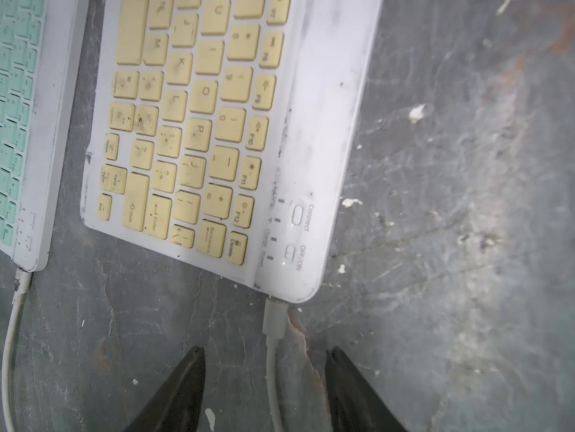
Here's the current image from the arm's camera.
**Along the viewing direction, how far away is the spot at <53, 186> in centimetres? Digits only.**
14.7

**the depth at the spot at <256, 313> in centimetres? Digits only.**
11.5

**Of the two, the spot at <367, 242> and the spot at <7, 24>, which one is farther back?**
spot at <7, 24>

